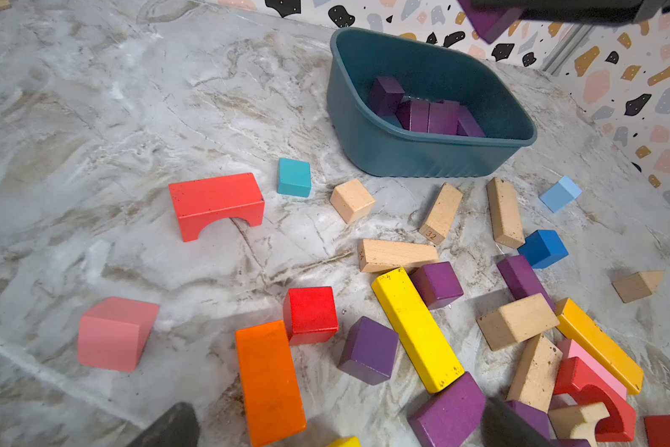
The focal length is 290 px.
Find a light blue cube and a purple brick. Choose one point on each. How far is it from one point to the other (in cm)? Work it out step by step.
Light blue cube: pixel (566, 191), depth ≈ 36.2 cm
Purple brick: pixel (444, 422), depth ≈ 19.0 cm
Gap across the image ≈ 28.0 cm
Depth gap = 36.2 − 19.0 = 17.2 cm
Distance = √(gap across the image² + depth gap²) = √(28.0² + 17.2²) = 32.9 cm
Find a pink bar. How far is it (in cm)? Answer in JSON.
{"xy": [571, 350], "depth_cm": 25.3}
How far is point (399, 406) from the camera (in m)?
0.201
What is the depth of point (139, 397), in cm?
15.5
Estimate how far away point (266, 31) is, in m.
0.372
